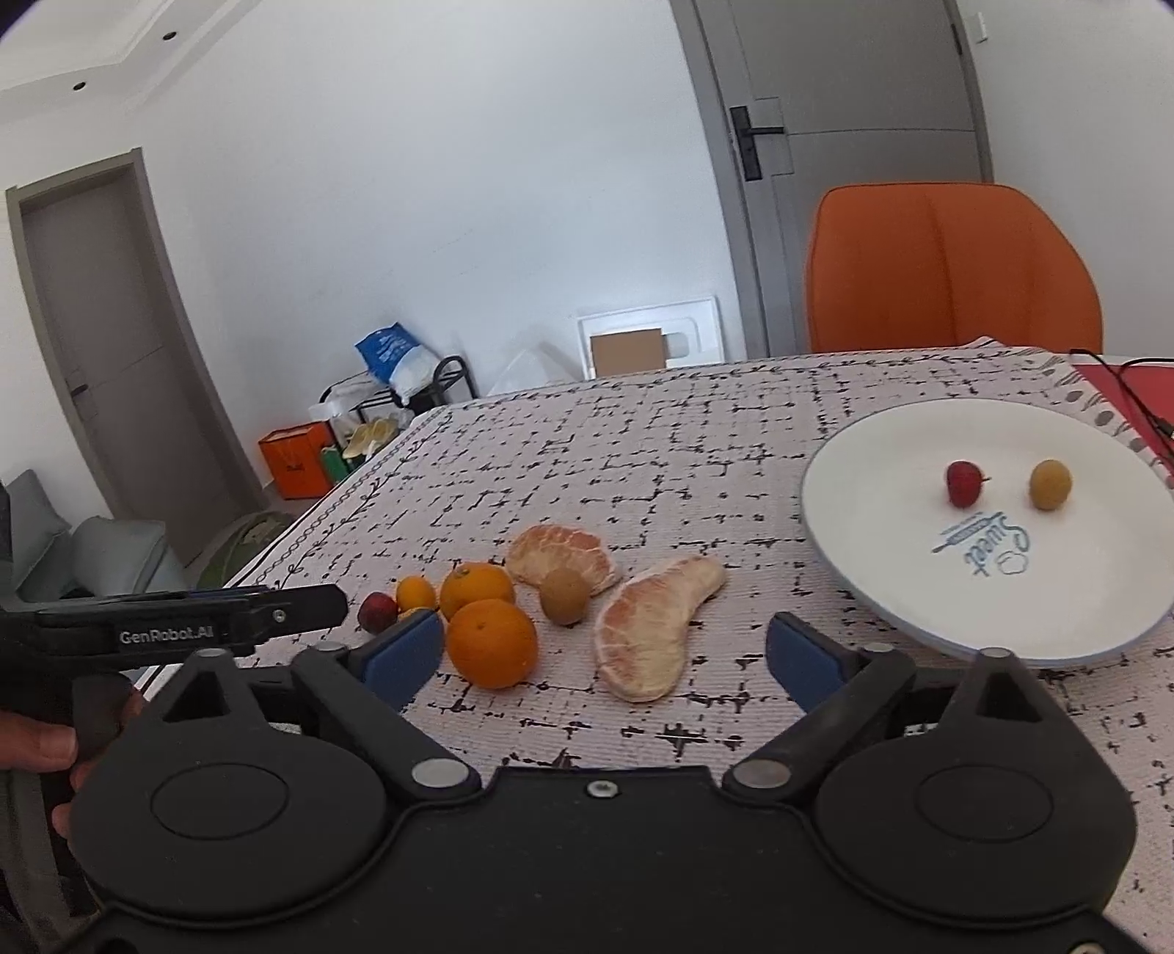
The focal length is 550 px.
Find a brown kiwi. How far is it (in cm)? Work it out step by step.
Location: (563, 596)
Opposite edges: (546, 576), (583, 618)
Size in the image = √((583 − 546)² + (618 − 576)²) = 56 px
True size ≈ 2.7 cm
Depth = focal length × true size ÷ size in the image = 550 × 2.7 ÷ 56 = 26.5 cm
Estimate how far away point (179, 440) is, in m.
2.023
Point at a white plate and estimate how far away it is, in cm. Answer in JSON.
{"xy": [881, 558], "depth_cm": 23.1}
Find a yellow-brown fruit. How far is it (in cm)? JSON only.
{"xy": [1050, 483], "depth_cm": 21.0}
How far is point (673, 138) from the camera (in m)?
1.358
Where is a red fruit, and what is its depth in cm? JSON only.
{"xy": [963, 483], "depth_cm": 23.6}
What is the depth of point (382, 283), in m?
1.856
